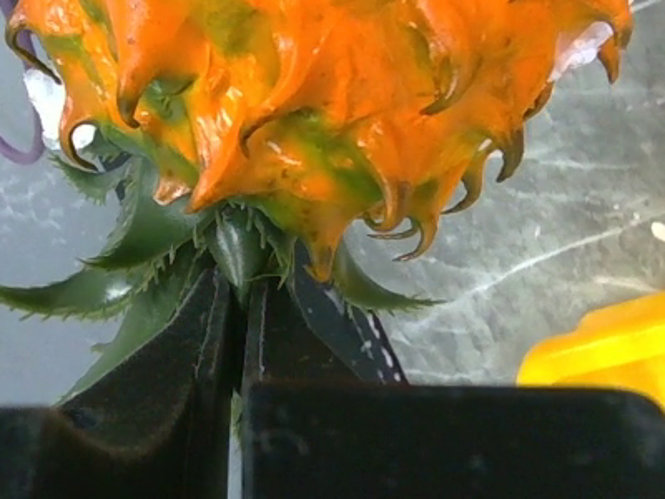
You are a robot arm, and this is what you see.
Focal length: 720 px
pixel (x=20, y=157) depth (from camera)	0.417 metres
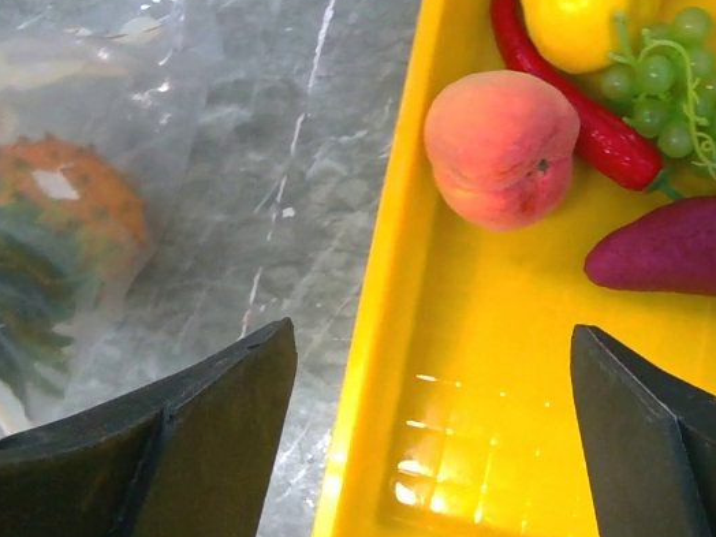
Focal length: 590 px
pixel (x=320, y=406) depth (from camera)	0.364 metres
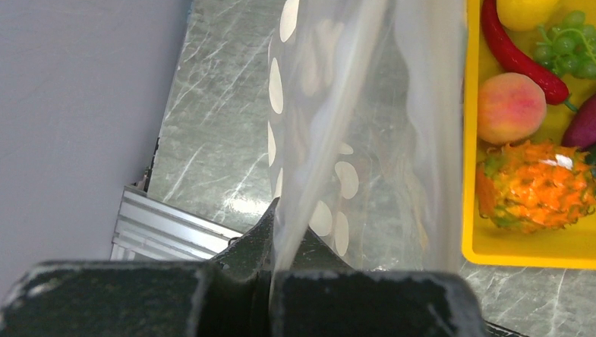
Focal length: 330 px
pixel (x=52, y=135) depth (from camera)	0.342 metres
